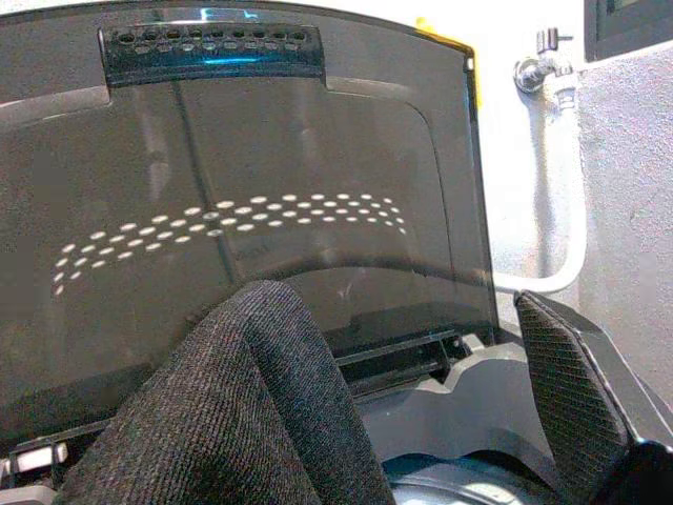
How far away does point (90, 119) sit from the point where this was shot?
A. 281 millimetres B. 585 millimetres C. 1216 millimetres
A

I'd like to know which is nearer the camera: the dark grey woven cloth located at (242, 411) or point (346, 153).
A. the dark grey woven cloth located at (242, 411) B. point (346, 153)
A

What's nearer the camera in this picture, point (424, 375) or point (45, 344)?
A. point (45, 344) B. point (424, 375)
A

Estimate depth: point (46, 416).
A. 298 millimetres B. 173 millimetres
A

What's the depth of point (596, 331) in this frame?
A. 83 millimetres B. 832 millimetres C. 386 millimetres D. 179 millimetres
A

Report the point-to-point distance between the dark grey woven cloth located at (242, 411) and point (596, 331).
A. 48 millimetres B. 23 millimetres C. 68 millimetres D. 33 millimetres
C

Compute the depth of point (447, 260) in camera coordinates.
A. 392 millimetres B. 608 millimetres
A

